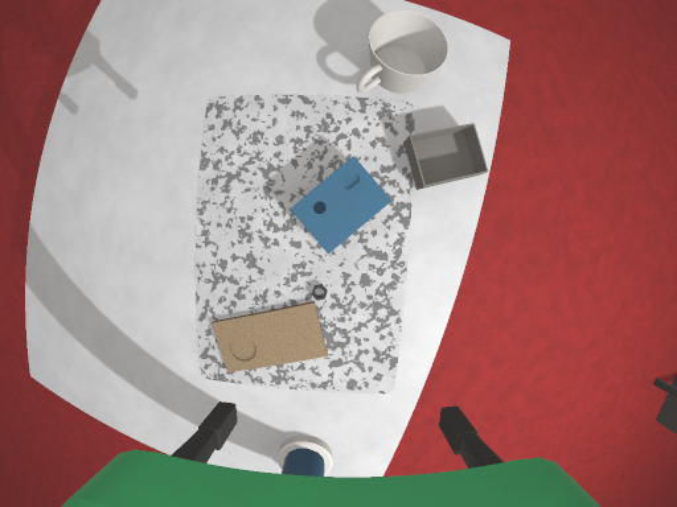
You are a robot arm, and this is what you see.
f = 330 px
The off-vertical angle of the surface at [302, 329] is 90 degrees.
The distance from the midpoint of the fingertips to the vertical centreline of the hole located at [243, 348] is 17 centimetres.
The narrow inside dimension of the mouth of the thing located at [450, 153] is 6 centimetres.
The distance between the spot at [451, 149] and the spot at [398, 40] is 18 centimetres.
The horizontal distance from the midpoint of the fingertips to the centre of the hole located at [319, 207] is 10 centimetres.
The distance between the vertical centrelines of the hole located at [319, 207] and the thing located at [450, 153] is 18 centimetres.
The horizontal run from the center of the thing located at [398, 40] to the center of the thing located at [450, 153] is 15 centimetres.
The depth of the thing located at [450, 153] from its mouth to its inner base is 4 centimetres.
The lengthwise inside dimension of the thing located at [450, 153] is 9 centimetres.
